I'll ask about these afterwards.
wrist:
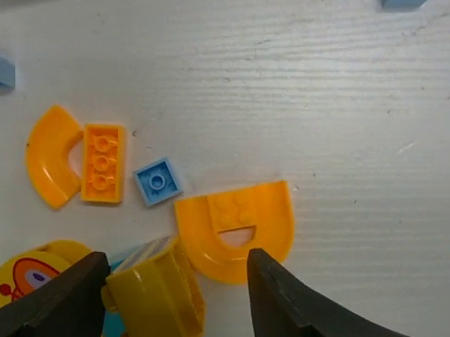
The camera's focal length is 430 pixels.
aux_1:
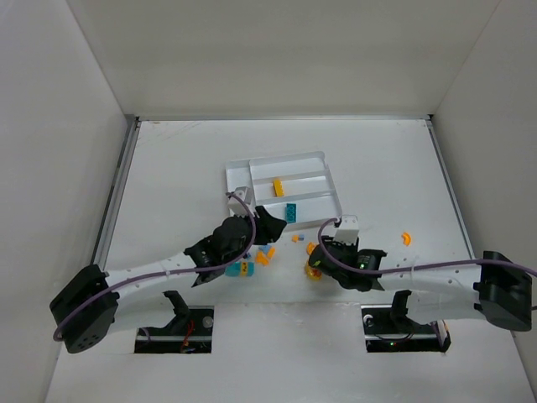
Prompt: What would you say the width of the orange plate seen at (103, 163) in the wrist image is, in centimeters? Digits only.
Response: 1.7

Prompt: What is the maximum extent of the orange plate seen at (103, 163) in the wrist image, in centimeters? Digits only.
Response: 3.3

